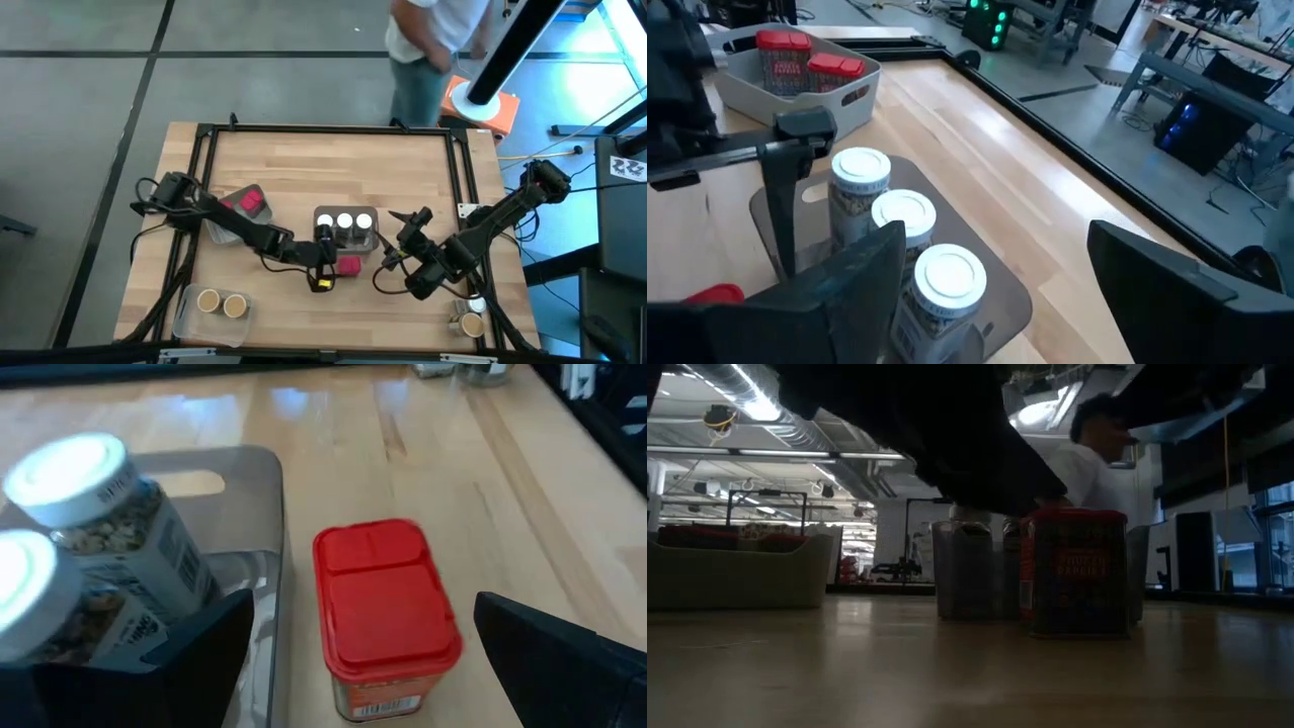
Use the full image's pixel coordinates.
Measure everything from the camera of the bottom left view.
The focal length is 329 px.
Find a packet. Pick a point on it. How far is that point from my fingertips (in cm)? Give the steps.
Where the fingertips would meet: pixel (357, 607), depth ≈ 11.0 cm
Packet: pixel (384, 607), depth ≈ 11.4 cm
Ahead = object depth - fingertip depth = 11.4 - 11.0 = 0.4 cm
Right of the fingertips ≈ 1.0 cm
Down from the fingertips ≈ 0.1 cm
Distance = √(ahead² + right² + down²) = √(0.4² + 1.0² + 0.1²) = 1.1 cm
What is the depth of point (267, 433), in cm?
32.9
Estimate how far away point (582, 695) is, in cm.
6.5
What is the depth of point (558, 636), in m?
0.072
